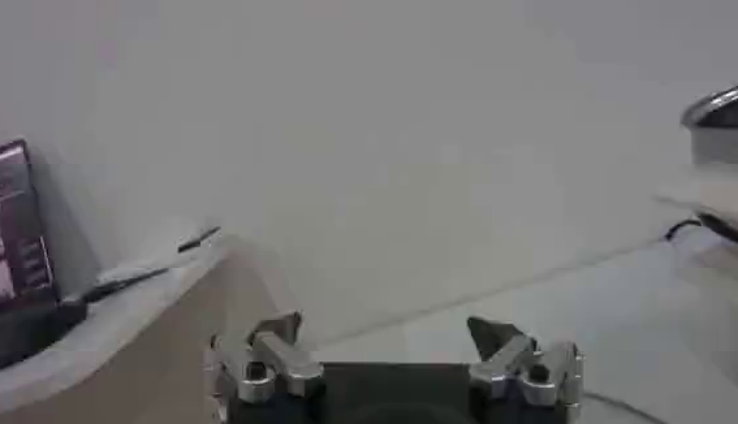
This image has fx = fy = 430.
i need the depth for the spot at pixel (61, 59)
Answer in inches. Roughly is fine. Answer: 24 inches
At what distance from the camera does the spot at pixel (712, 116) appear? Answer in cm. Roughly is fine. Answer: 35 centimetres
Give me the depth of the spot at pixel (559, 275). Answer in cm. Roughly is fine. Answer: 62 centimetres
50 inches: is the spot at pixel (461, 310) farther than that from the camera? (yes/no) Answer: no
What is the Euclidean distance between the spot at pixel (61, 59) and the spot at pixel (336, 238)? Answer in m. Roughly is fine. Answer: 0.47 metres
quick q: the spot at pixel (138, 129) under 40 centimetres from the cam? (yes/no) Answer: no
